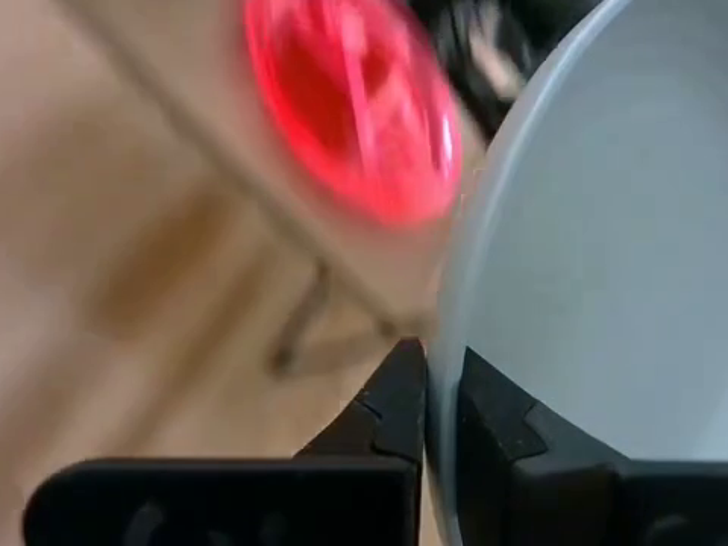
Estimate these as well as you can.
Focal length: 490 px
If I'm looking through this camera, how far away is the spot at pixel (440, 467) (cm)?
Approx. 8.5 cm
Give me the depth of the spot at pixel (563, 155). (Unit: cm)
Approx. 11.8 cm
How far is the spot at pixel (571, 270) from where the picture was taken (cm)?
Approx. 13.1 cm
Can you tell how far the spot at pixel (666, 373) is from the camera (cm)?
Approx. 16.2 cm
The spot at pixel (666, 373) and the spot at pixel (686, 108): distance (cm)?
Approx. 8.7 cm
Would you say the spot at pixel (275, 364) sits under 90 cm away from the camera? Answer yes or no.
Yes
